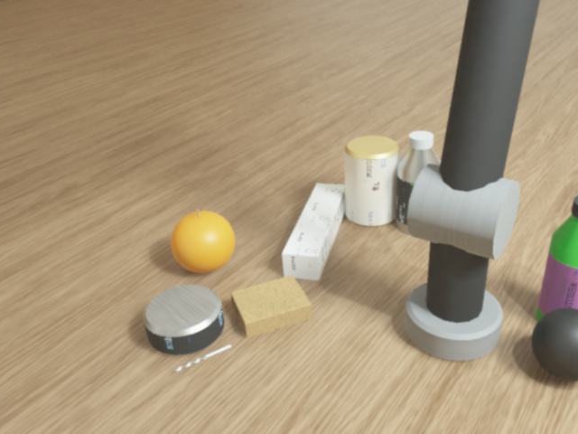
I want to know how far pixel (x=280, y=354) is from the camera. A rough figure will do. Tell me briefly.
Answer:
Pixel (x=280, y=354) appears at a camera distance of 58 cm.
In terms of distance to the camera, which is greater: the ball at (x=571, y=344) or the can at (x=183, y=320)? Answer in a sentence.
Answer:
Between the ball at (x=571, y=344) and the can at (x=183, y=320), the more distant from the lens is the can.
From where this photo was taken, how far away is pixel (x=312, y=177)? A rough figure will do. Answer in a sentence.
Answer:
In this image, the depth of pixel (x=312, y=177) is roughly 93 cm.
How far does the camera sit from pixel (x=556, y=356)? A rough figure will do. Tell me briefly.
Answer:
In camera coordinates, pixel (x=556, y=356) has a depth of 50 cm.
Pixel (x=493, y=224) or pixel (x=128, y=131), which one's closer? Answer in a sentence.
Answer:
Between pixel (x=128, y=131) and pixel (x=493, y=224), the one that comes first in depth is pixel (x=493, y=224).
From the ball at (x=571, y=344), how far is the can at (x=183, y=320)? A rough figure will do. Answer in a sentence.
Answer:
The Euclidean distance from the ball at (x=571, y=344) to the can at (x=183, y=320) measures 37 cm.
